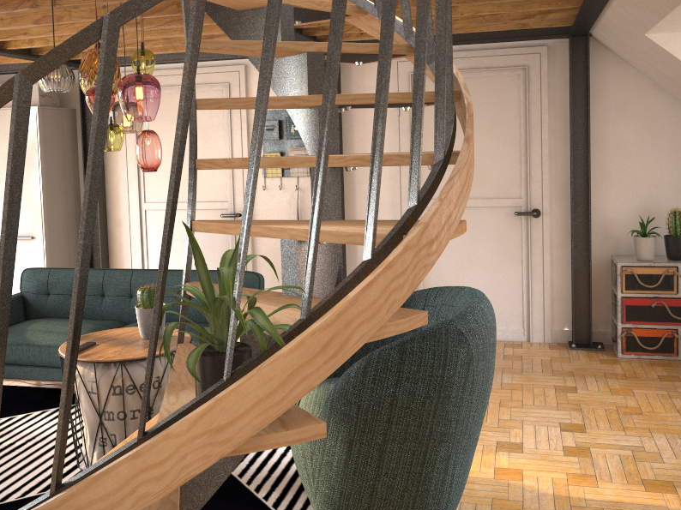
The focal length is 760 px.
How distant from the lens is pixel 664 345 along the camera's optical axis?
18.2 ft

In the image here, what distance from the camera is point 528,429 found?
4319 millimetres

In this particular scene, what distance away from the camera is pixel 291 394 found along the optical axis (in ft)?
6.35

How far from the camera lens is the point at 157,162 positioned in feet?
13.5

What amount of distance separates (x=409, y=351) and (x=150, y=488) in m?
1.29

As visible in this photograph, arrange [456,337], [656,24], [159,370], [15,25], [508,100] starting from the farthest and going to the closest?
[508,100] → [15,25] → [656,24] → [159,370] → [456,337]

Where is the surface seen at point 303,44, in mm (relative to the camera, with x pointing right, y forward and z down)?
(-150, 2996, -847)

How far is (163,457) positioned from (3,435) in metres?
2.99

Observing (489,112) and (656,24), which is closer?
(656,24)

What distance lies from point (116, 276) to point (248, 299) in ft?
10.6

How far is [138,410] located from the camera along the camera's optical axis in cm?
375

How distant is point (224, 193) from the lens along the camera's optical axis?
6538 millimetres

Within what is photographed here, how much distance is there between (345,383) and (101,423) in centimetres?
146

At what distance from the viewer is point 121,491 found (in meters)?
1.85

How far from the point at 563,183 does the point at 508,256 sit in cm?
72

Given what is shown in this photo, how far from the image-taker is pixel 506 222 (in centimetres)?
603

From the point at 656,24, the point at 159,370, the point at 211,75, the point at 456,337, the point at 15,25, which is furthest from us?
the point at 211,75

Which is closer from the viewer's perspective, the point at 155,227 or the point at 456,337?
the point at 456,337

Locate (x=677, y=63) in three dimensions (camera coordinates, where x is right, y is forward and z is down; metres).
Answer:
(2.02, 4.54, -1.15)

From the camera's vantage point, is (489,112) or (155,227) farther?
(155,227)

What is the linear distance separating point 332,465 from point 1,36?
3.71 m

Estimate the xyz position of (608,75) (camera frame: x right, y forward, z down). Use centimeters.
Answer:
(202, 570, -135)

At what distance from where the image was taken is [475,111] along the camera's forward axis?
5953 millimetres
